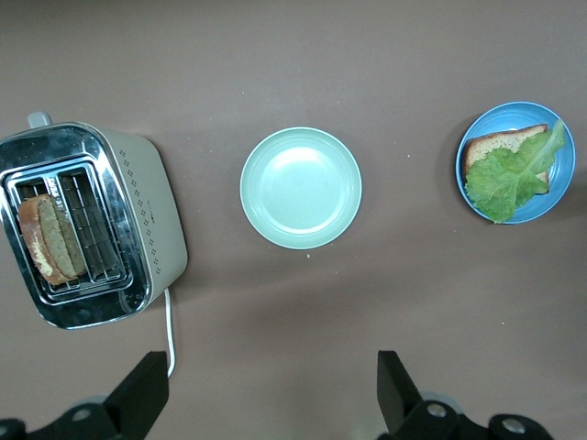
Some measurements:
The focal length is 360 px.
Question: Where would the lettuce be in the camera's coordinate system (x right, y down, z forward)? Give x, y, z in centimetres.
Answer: (32.8, -6.8, 56.3)

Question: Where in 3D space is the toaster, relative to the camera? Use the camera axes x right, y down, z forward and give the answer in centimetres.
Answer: (-22.6, -5.6, 41.7)

